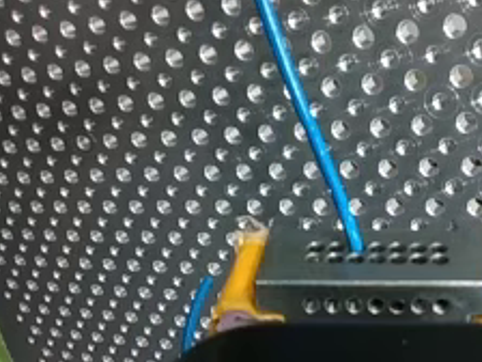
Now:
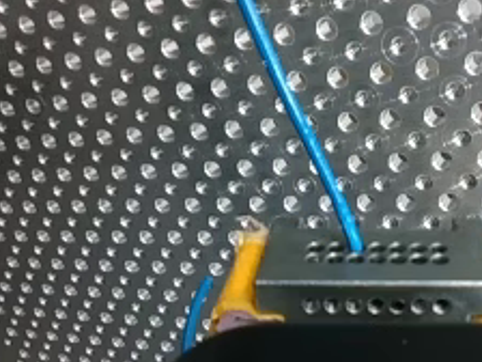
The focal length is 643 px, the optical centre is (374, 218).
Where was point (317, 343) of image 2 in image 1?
on the gripper
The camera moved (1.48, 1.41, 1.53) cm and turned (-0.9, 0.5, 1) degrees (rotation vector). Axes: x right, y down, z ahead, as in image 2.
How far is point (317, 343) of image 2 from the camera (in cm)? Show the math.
Same point in image 1: it moves with the camera, so can't triangulate
Depth by eye ≈ 8.4 cm
